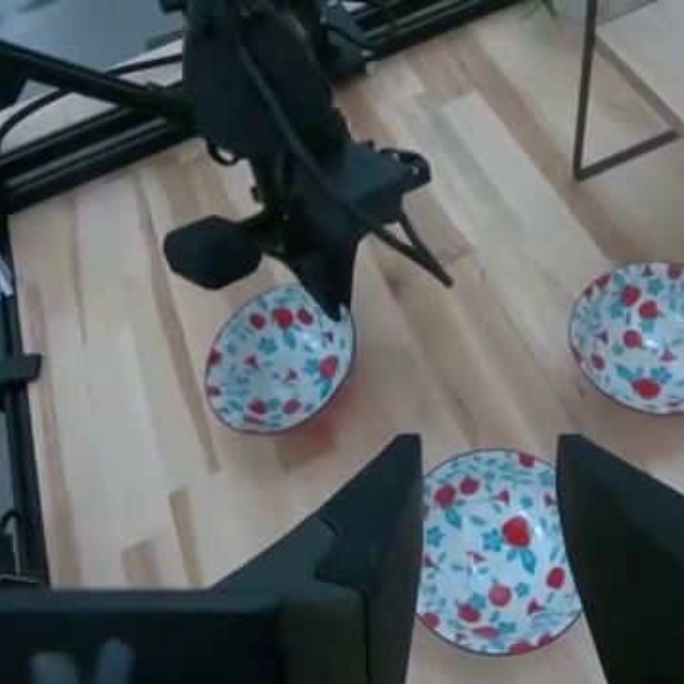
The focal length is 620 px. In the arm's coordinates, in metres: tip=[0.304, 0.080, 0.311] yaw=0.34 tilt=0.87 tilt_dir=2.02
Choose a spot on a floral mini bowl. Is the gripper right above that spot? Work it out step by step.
Floral mini bowl: pixel (280, 357)
Where the gripper would land: (510, 618)
Offset right in the image ≈ -0.168 m
Offset up in the image ≈ 0.191 m
Image right, in the arm's axes = (cos(yaw), sin(yaw)) = (cos(0.34), sin(0.34)) = (0.943, 0.333)
Image up, in the arm's axes = (-sin(yaw), cos(yaw)) = (-0.333, 0.943)
Move = offset right × image right + offset up × image up = -0.168 × (0.943, 0.333) + 0.191 × (-0.333, 0.943) = (-0.222, 0.124) m
New position = tip + move = (0.304, 0.080) + (-0.222, 0.124) = (0.082, 0.204) m
Length of the move = √((-0.222)² + 0.124²) = 0.254 m
Lined up (within 0.02 m)? 0.254 ≥ 0.02, so no
